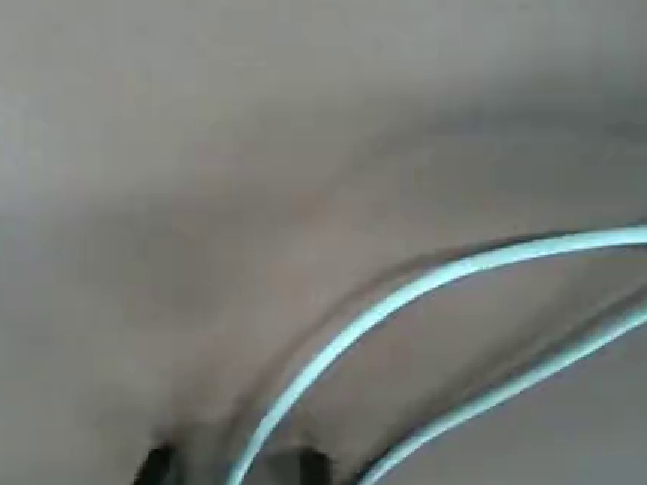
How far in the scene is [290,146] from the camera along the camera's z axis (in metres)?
0.138

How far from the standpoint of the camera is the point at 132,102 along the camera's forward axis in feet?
0.437

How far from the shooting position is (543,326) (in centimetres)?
15.3

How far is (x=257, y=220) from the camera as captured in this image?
0.141 m

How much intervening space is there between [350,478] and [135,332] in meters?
0.071

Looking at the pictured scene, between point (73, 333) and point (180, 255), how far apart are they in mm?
34

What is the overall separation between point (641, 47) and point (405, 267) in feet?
0.238

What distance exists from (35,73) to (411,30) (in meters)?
0.086

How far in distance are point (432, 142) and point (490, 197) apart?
0.020 metres

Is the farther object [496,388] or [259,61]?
[496,388]

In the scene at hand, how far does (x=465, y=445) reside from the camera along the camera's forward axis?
0.157m

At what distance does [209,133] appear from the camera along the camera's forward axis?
136 millimetres

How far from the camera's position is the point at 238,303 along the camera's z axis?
0.472ft

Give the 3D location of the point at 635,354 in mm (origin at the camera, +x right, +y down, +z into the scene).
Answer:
(81, 30, 157)

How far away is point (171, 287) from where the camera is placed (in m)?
0.141

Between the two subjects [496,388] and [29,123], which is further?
[496,388]

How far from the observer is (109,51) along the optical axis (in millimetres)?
131

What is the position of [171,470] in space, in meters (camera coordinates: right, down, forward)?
(-0.038, 0.056, 0.136)

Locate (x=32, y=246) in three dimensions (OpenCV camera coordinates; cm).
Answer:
(-7.1, 0.1, 13.6)

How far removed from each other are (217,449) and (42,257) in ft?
0.222

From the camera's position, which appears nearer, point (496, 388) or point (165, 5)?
point (165, 5)
